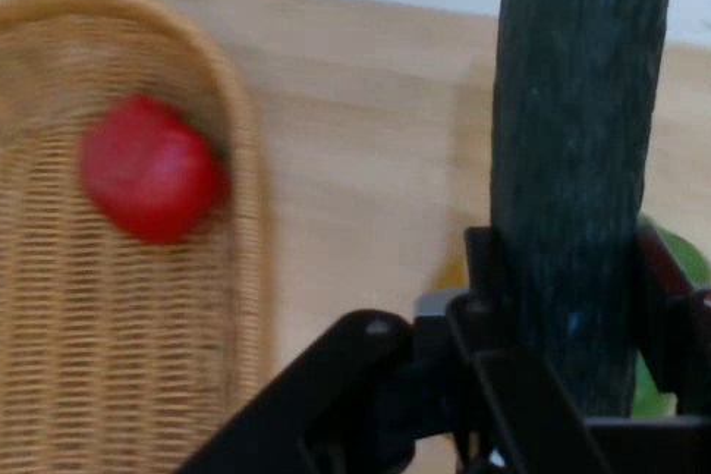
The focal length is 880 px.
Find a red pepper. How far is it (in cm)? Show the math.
Position in the image: (150, 170)
Opposite edges: (100, 119), (201, 225)
Span in pixels = √((201 - 100)² + (225 - 119)²) = 146 px
Real span ≈ 7.5 cm
Depth = focal length · real span / span in pixels = 880 · 7.5 / 146 = 45.2 cm
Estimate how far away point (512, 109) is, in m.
0.159
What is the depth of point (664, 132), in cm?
44.8
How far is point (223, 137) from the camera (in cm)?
47.1
